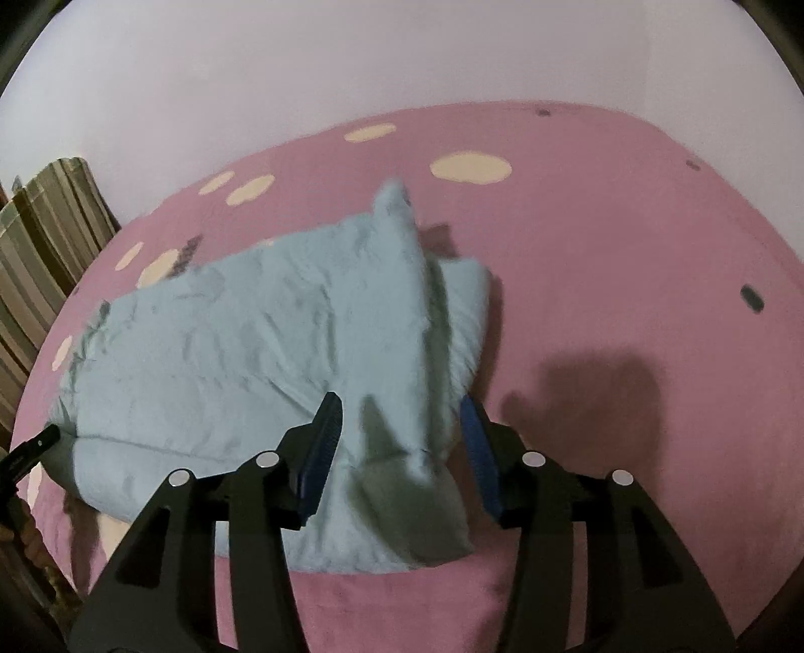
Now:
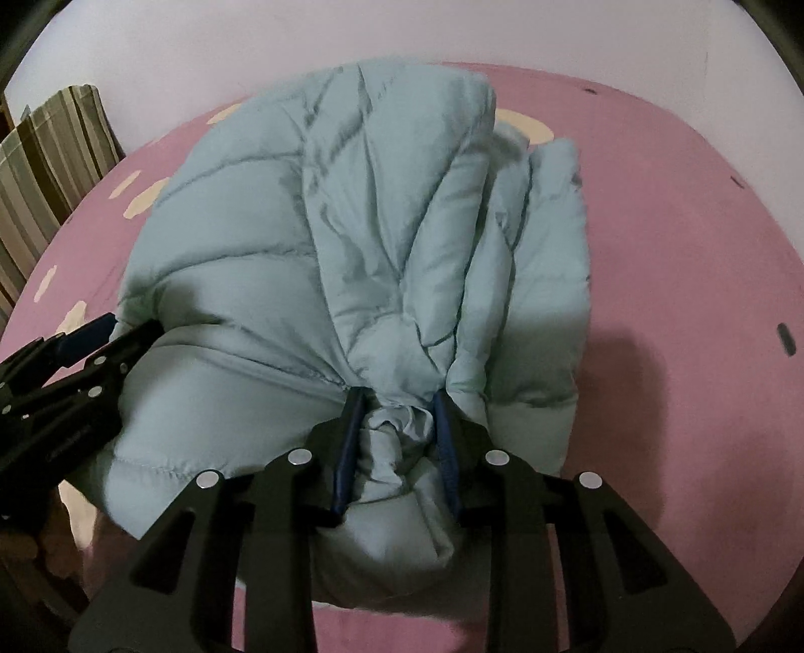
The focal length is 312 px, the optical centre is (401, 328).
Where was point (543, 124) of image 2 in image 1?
[499, 158]
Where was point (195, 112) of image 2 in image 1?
[183, 182]
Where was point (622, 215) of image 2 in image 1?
[575, 231]
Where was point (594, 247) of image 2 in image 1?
[550, 266]
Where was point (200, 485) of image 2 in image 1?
on the gripper
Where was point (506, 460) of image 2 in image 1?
on the gripper
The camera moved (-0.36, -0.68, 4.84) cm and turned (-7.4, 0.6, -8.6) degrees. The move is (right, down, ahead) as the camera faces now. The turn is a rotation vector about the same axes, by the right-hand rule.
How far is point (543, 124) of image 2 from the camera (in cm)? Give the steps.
Same point in image 1: (499, 158)
Lens distortion: too large to triangulate
Estimated depth: about 29.7 cm
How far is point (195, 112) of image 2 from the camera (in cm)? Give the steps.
Same point in image 1: (183, 182)
Lens distortion: too large to triangulate
Estimated depth: about 61.1 cm
